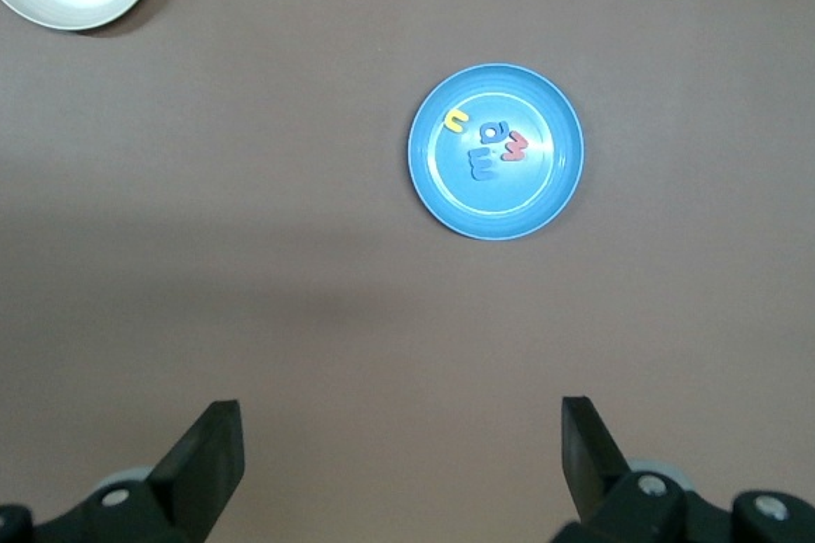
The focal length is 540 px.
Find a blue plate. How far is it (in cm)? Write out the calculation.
Location: (497, 149)
Edge pixels: (434, 90), (558, 214)
Apparent size = √((558 - 434)² + (214 - 90)²) = 175 px
True size ≈ 19.8 cm
Depth = focal length · true size / apparent size = 540 · 19.8 / 175 = 61.1 cm
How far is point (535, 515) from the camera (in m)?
0.667
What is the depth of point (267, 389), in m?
0.651
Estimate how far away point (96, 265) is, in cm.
63.6
